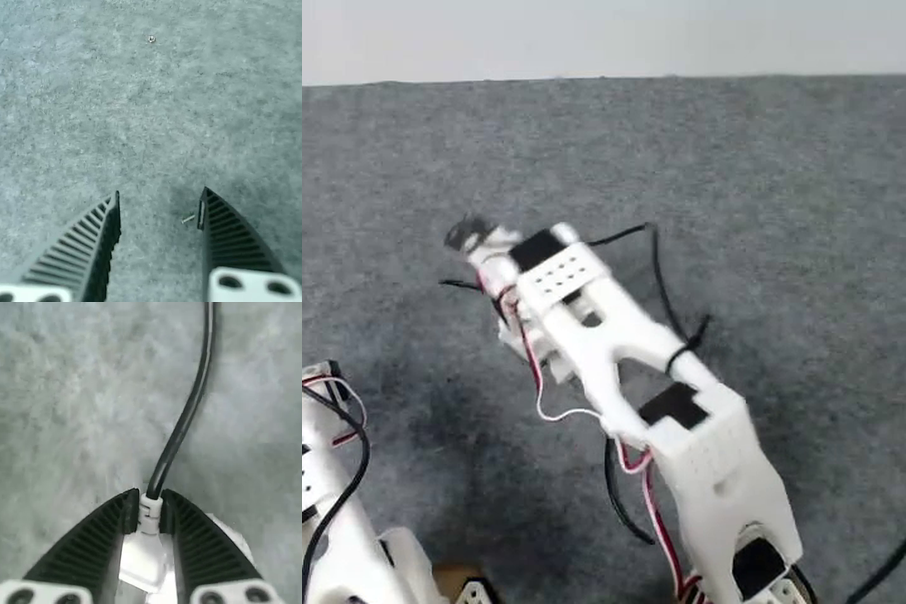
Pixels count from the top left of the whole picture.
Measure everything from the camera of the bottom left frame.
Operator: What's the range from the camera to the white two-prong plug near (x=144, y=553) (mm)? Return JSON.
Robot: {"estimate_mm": 132}
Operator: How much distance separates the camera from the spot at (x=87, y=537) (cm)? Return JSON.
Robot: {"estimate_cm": 9.6}
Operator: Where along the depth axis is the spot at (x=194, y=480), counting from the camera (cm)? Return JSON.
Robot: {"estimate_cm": 14.6}
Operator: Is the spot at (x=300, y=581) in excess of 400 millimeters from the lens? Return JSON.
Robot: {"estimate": false}
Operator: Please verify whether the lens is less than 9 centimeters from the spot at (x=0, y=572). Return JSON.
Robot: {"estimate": false}
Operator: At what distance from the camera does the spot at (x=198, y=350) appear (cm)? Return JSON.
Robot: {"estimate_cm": 12.3}
